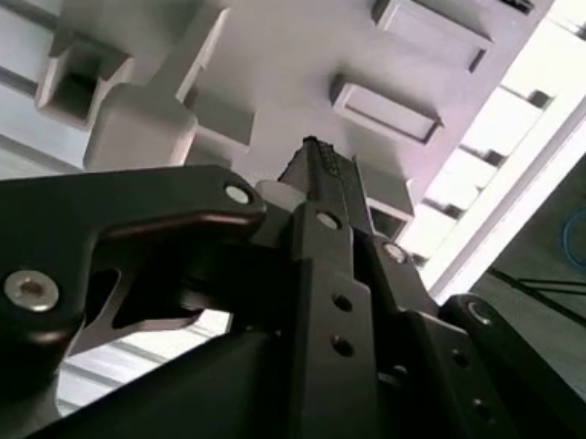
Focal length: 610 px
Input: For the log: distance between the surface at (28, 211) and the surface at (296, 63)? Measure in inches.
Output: 9.3 inches
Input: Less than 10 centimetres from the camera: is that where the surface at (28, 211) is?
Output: Yes
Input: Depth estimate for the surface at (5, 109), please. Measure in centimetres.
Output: 32.9 centimetres
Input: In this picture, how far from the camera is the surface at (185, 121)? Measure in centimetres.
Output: 18.4 centimetres
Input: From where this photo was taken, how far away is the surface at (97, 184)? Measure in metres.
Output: 0.099 metres
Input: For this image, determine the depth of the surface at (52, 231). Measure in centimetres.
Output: 8.5 centimetres
